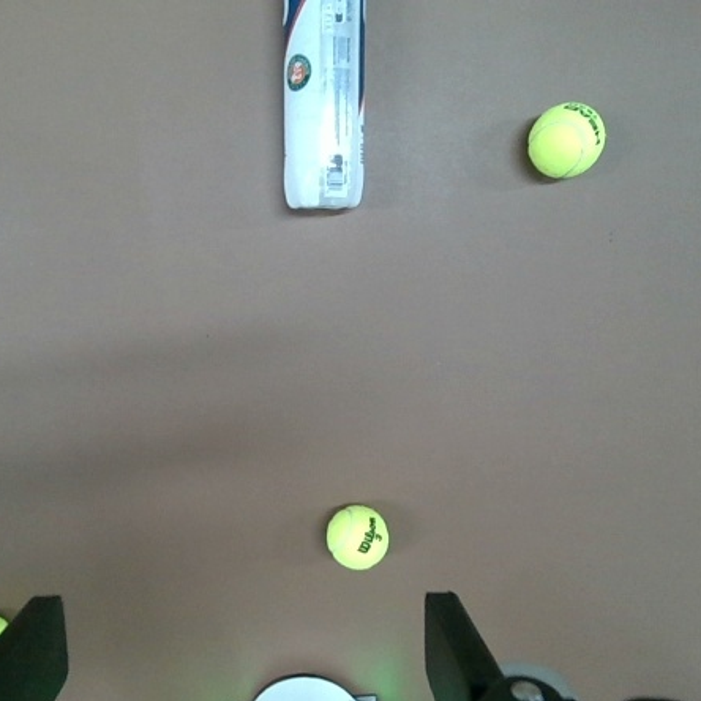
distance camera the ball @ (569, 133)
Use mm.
Around 553 millimeters.

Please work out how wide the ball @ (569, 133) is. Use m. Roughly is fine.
Around 0.07 meters.

